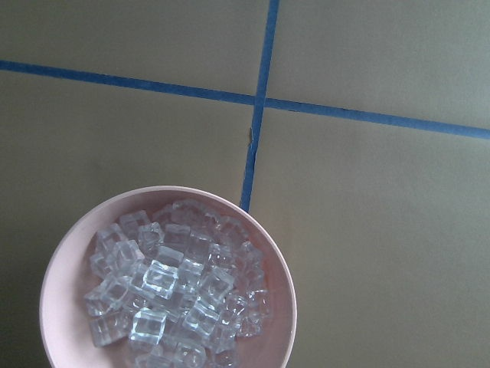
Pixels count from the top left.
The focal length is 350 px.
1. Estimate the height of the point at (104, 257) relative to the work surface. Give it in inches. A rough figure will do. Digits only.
2
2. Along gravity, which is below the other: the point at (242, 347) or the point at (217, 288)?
point at (242, 347)
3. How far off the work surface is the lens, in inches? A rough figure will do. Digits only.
15
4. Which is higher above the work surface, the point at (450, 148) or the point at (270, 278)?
point at (270, 278)
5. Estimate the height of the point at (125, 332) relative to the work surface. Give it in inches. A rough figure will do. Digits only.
2
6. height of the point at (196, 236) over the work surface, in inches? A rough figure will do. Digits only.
2
